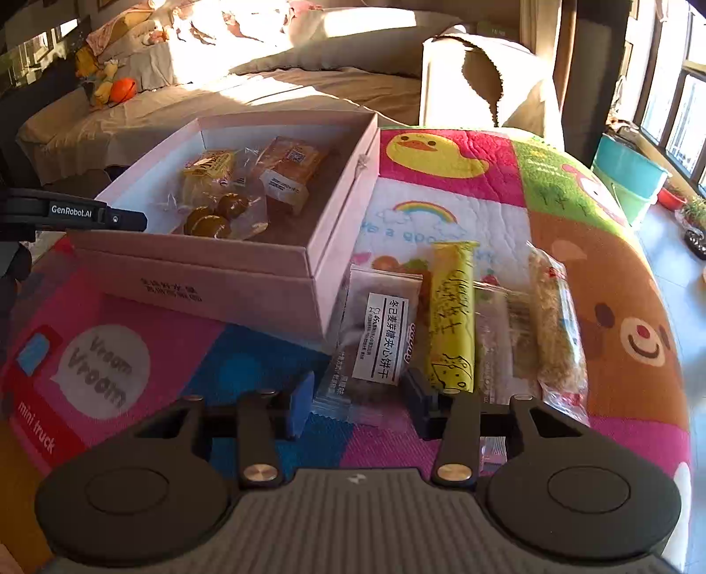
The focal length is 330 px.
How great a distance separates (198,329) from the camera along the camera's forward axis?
0.19 metres

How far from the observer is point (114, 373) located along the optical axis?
6.50 inches

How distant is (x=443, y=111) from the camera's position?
1.860 ft

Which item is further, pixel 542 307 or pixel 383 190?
pixel 383 190

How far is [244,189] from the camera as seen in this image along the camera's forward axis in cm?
23.7

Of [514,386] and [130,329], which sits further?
[130,329]

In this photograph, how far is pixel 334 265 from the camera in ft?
0.60

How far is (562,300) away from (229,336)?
0.21 metres

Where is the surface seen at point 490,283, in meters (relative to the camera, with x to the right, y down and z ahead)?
(0.093, -0.011, 0.219)

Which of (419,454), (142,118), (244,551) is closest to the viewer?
(244,551)

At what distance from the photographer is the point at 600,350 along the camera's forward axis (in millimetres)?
175

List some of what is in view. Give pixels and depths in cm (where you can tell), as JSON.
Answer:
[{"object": "white label", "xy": [384, 336], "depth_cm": 18.0}, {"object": "box", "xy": [199, 265], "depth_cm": 15.8}, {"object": "colourful mat", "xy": [441, 212], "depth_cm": 27.3}, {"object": "crumbly bar packet", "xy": [556, 327], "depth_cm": 17.0}, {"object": "yellow cheese stick", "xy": [452, 318], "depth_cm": 16.7}, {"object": "clear packet", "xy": [508, 327]}]

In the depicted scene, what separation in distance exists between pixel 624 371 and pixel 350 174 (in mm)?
224

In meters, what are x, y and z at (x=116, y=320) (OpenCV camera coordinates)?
(-0.176, 0.016, 0.193)

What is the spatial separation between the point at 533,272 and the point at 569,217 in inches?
5.05

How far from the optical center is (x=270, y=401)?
8.9 centimetres

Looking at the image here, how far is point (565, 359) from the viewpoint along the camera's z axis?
159mm

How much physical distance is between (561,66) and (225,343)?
1029 millimetres
